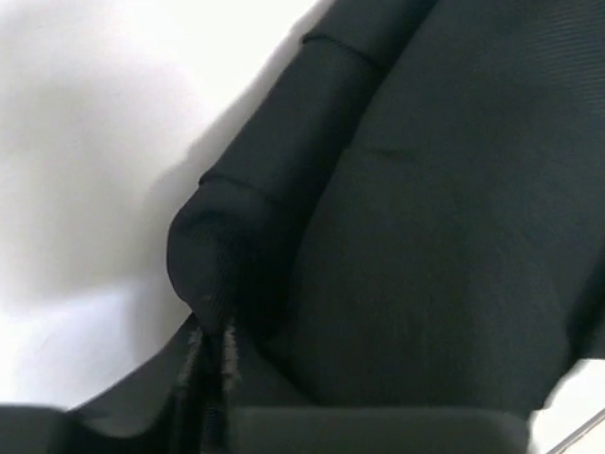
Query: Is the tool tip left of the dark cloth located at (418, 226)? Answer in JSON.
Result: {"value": true}
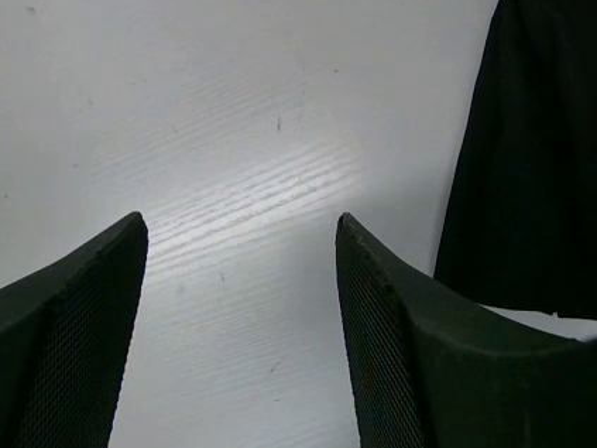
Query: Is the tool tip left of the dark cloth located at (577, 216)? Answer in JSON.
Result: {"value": true}
